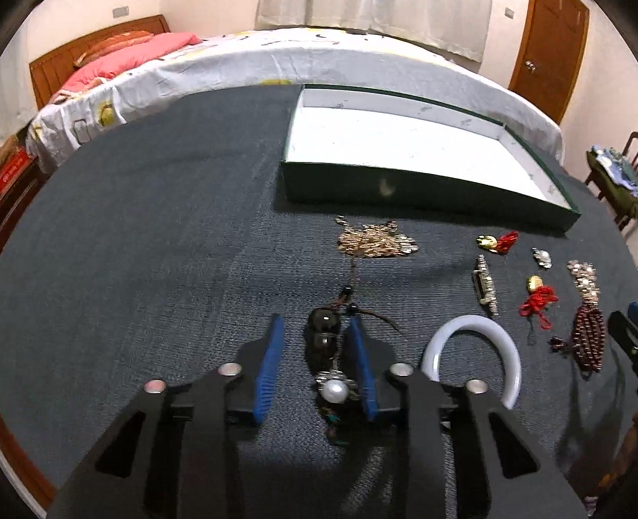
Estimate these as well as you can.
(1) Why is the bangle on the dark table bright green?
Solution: It isn't green; it's pale whitish-lavender.
(2) depth of the dark beaded pendant at column 323, row 335
Report lengths in m.
Solution: 0.113 meters.
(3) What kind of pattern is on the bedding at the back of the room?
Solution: The pale bedding has scattered yellow and grey markings on it.
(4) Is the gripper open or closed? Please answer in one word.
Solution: Open
